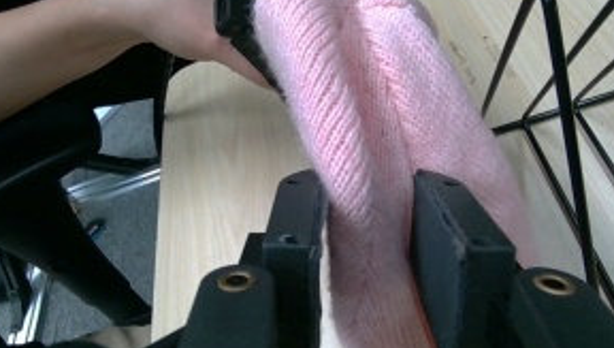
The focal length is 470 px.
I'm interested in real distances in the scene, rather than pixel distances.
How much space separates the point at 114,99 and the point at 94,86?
6.3 cm

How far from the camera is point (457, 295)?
0.07m

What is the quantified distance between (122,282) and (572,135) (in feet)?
1.83

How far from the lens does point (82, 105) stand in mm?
432

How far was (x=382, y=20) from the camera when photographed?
126mm

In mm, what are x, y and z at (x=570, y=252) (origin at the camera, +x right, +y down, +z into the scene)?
(142, 43, 244)

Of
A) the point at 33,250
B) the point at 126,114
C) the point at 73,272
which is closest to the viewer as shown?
the point at 33,250

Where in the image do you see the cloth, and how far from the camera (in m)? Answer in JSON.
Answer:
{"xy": [382, 131], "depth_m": 0.123}

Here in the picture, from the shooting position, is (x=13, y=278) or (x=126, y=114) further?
(x=126, y=114)

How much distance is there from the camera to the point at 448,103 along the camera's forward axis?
0.13 m

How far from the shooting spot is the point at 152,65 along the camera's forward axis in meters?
1.22

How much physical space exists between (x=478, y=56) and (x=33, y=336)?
124.8 centimetres

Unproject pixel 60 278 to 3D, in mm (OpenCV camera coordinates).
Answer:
(-273, 116, 522)

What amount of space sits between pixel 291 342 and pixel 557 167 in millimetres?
251

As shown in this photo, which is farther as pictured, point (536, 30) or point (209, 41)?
point (536, 30)

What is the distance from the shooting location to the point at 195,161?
383 mm

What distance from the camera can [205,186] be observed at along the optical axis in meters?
0.36

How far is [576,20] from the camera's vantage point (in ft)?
1.08
